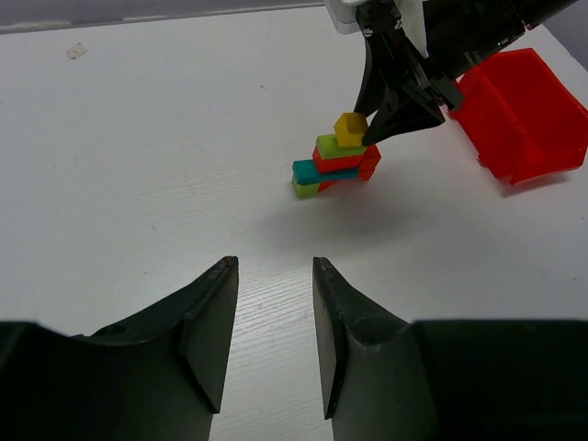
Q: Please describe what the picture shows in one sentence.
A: A black robotic hand is holding a yellow block at the top of a small stack of colourful blocks on a pale table, with a red container nearby and dark gripper fingers in the foreground.
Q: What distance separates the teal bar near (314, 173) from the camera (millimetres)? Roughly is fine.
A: It's about 415 mm away.
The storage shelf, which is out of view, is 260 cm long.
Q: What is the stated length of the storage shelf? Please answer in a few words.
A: 260 cm
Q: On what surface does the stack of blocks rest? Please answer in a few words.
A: On the pale tabletop
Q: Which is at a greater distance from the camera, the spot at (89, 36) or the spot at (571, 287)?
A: The spot at (89, 36) is farther.
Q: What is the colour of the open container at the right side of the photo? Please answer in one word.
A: Red
